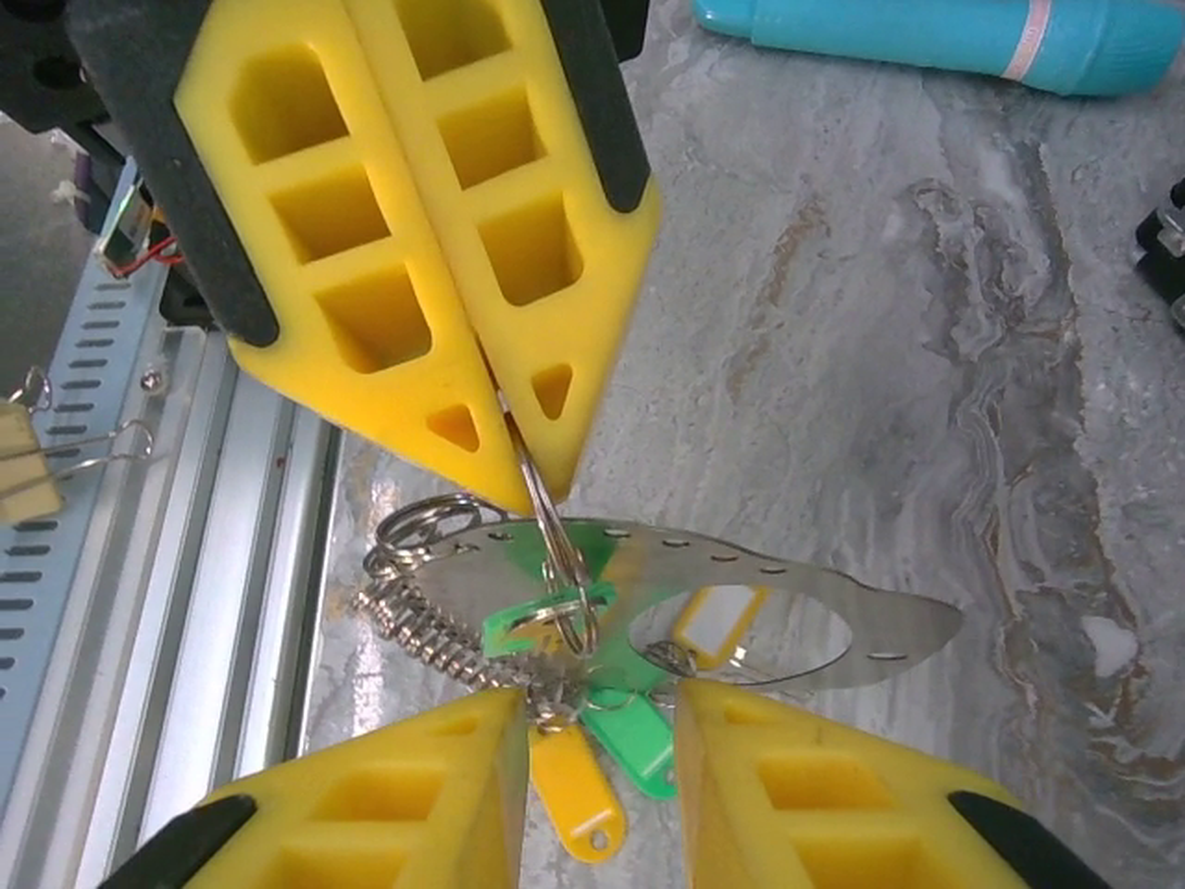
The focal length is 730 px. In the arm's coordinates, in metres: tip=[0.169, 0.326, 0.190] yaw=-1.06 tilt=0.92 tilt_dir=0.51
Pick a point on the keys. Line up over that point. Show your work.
Keys: at (573, 789)
Where the gripper would land: (603, 780)
Offset right in the picture: about -0.010 m
Offset up in the picture: about -0.003 m
Picture right, in the arm's axes = (cos(yaw), sin(yaw)) = (cos(-1.06), sin(-1.06)) = (0.489, -0.872)
Picture up, in the arm's axes = (-sin(yaw), cos(yaw)) = (0.872, 0.489)
Move = offset right * picture right + offset up * picture up = -0.010 * (0.489, -0.872) + (-0.003) * (0.872, 0.489) = (-0.008, 0.007) m
Target = tip + move = (0.169, 0.326) + (-0.008, 0.007) = (0.161, 0.333) m
Distance to move = sqrt((-0.008)^2 + 0.007^2) = 0.011 m
Lined up before moving (within 0.02 m)? 0.011 < 0.02, so yes
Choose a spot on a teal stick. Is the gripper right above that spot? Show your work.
Teal stick: at (926, 34)
Where the gripper would land: (603, 780)
Offset right in the picture: about 0.172 m
Offset up in the picture: about 0.338 m
Picture right, in the arm's axes = (cos(yaw), sin(yaw)) = (cos(-1.06), sin(-1.06)) = (0.489, -0.872)
Picture up, in the arm's axes = (-sin(yaw), cos(yaw)) = (0.872, 0.489)
Move = offset right * picture right + offset up * picture up = 0.172 * (0.489, -0.872) + 0.338 * (0.872, 0.489) = (0.379, 0.015) m
Target = tip + move = (0.169, 0.326) + (0.379, 0.015) = (0.548, 0.341) m
Distance to move = sqrt(0.379^2 + 0.015^2) = 0.379 m
Lined up (within 0.02 m)? 0.379 >= 0.02, so no
